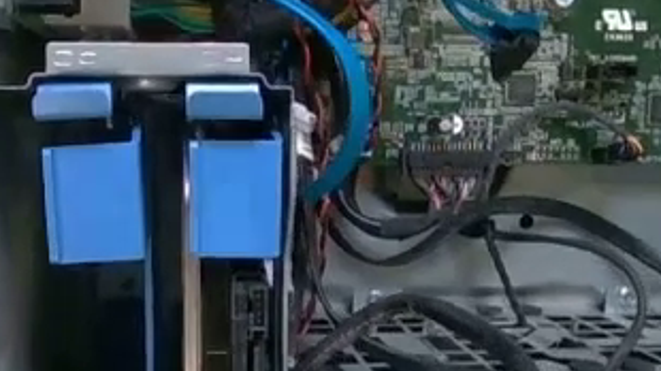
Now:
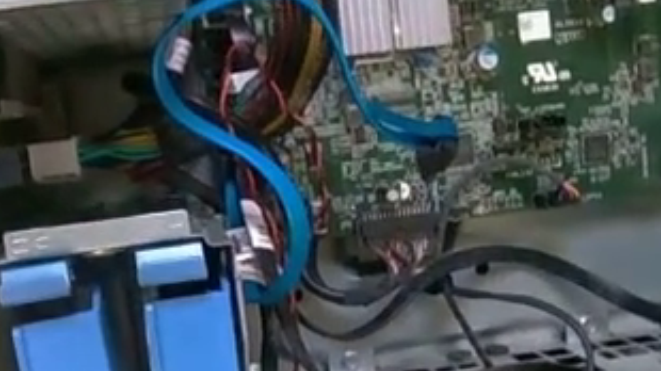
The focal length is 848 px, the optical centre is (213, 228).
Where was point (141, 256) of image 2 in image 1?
[193, 90]
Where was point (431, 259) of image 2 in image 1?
[477, 199]
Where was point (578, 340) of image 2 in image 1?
[620, 308]
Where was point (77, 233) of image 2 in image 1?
[127, 53]
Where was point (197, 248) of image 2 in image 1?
[254, 89]
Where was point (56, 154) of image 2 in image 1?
[108, 3]
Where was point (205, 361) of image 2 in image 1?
[246, 212]
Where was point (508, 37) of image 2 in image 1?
out of view
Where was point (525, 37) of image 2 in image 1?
out of view
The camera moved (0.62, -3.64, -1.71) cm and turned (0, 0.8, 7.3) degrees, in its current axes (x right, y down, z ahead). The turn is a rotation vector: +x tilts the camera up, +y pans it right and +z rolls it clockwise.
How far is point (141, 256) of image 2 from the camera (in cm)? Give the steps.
In image 1: (193, 90)
Lens distortion: small
Without the rotation = (193, 90) rotated by (0, -0.8, -7.3) degrees = (164, 94)
Parallax in y = 94 − 256 = -162 px
Pixels from centre = 94 − 228 = -134 px
Depth = (focal length × move down − pixels from centre × move ahead) / parallax = (848 × (-3.64) − (-134) × (-1.71)) / (-162) = (-3086.72 − 229.14) / (-162) = -3315.86 / (-162) = 20.5 cm
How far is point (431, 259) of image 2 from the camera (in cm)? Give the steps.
In image 1: (477, 199)
Lens distortion: small
Without the rotation = (477, 199) rotated by (0, -0.8, -7.3) degrees = (458, 167)
Parallax in y = 167 − 259 = -92 px
Pixels from centre = 167 − 228 = -61 px
Depth = (focal length × move down − pixels from centre × move ahead) / parallax = (848 × (-3.64) − (-61) × (-1.71)) / (-92) = (-3086.72 − 104.31) / (-92) = -3191.03 / (-92) = 34.7 cm
